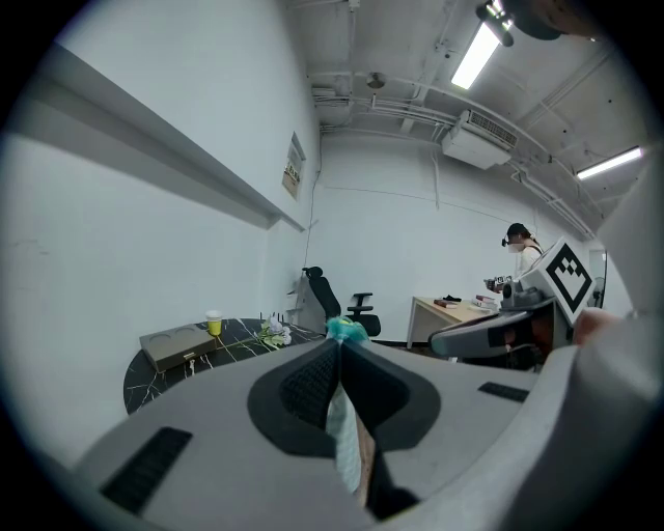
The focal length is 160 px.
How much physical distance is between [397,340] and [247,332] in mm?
1970

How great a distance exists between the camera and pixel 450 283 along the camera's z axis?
6.237 ft

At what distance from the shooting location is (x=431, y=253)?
6.305 feet

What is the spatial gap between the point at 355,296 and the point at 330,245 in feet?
2.383

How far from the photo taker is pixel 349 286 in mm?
1986

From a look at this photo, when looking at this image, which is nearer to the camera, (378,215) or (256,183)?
(256,183)

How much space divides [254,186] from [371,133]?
2.085 m

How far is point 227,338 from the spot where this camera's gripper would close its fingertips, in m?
0.712

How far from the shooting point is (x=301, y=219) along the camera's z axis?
1721 millimetres

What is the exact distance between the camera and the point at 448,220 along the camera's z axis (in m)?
1.902

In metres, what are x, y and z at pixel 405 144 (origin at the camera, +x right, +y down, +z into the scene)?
(1.048, -1.788, 1.927)

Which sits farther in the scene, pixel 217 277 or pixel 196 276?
pixel 217 277

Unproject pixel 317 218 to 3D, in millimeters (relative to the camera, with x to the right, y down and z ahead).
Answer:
(-234, -588, 2020)

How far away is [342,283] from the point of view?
78.38 inches

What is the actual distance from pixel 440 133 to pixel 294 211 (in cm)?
246.7

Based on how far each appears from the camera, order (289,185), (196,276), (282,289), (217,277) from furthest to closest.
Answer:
(282,289), (289,185), (217,277), (196,276)

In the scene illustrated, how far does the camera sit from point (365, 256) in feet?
6.483

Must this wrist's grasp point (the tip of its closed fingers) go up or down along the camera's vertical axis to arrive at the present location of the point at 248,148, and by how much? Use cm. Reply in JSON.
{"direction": "up", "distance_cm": 65.8}

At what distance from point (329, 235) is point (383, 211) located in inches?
30.93

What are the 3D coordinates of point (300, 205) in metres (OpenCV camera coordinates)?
(-0.387, -0.623, 1.637)

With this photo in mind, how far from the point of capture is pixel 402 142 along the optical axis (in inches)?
75.90

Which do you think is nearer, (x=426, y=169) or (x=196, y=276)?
(x=196, y=276)

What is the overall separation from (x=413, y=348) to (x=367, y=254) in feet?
4.758

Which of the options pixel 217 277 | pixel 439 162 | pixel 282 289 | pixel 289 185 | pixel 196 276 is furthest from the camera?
pixel 439 162

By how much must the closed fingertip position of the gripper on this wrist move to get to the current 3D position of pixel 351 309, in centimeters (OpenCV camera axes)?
(13.6, 38.4, 130.6)

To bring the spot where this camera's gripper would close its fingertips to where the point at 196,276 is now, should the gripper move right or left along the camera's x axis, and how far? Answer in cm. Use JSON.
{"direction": "left", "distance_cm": 69.2}

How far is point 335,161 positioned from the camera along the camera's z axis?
6.586 feet
